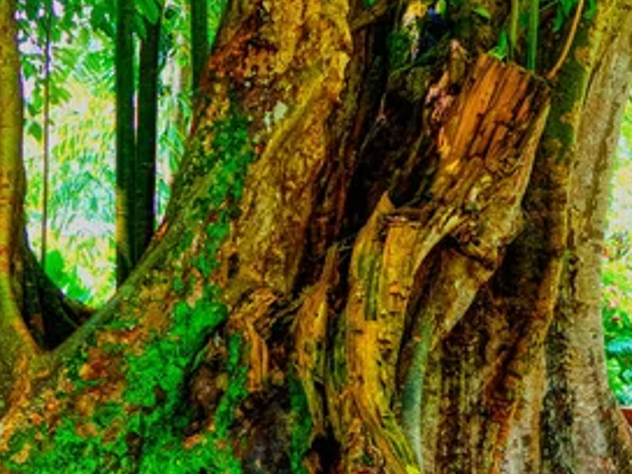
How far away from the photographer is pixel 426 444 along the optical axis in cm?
493

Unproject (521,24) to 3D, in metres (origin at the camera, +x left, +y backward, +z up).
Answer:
(-0.73, -4.84, 0.76)

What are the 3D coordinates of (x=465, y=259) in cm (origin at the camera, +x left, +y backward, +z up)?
(-50, -453, -7)

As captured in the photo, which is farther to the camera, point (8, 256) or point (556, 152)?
point (556, 152)

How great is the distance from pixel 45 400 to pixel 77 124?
1328cm

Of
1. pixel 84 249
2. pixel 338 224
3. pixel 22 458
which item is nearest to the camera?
pixel 22 458

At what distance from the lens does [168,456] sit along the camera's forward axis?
3.71 metres

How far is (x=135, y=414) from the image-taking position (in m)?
3.71

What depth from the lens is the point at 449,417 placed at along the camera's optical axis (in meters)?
5.09

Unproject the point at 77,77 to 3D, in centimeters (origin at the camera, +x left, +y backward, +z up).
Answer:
(217, -1256, 145)

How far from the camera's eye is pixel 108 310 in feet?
12.7

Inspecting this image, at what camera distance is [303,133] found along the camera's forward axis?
4100 mm

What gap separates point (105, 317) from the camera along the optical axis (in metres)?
3.85

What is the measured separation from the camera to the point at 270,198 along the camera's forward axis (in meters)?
4.04

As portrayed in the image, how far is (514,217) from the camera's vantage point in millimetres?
4533

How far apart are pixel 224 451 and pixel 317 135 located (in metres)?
1.01

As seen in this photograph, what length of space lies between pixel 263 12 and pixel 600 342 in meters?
2.38

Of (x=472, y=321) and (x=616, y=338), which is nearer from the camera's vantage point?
(x=472, y=321)

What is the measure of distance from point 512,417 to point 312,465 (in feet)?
5.22

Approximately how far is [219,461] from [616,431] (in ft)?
8.42

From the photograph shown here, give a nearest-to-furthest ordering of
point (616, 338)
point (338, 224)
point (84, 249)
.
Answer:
point (338, 224) < point (84, 249) < point (616, 338)

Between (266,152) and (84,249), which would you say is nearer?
(266,152)

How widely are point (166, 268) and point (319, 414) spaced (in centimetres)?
60
